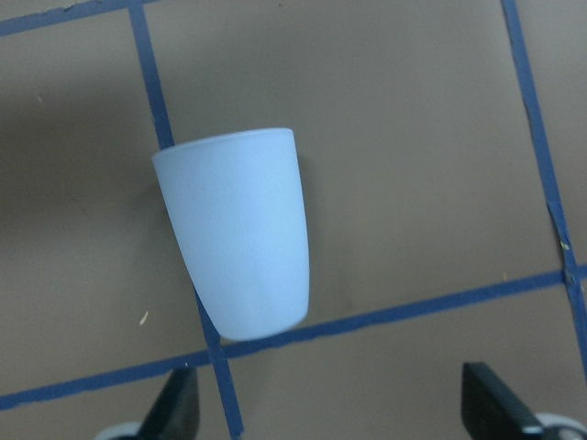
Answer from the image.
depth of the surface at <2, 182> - 0.27 metres
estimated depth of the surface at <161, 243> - 0.28 metres
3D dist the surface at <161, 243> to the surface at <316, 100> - 0.14 metres
